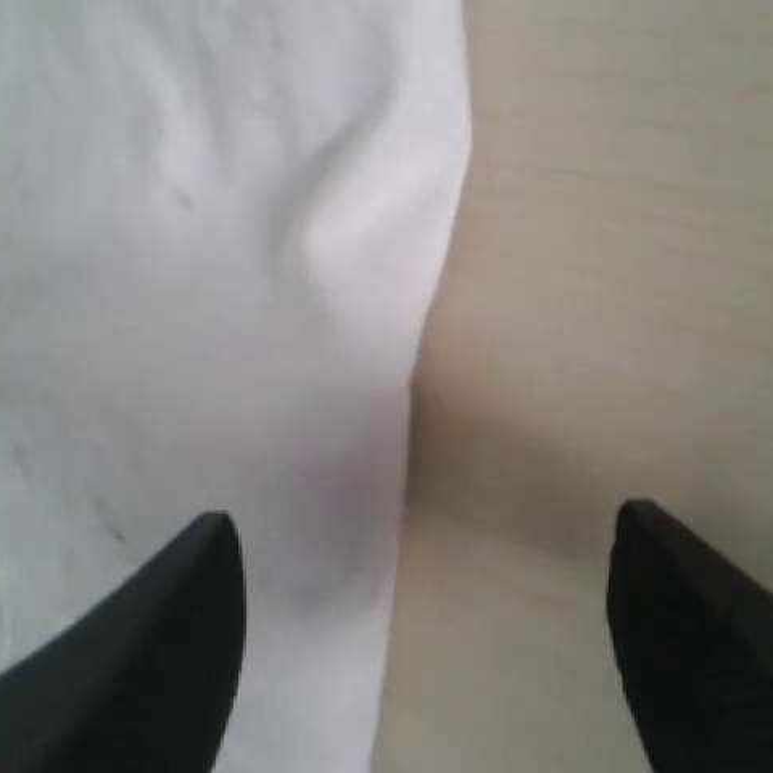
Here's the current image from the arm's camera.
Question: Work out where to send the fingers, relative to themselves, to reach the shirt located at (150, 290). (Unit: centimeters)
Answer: left by 6.5 cm, up by 2.1 cm and forward by 8.2 cm

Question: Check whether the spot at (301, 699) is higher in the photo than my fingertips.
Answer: no

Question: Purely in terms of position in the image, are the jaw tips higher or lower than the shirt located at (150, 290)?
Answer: lower

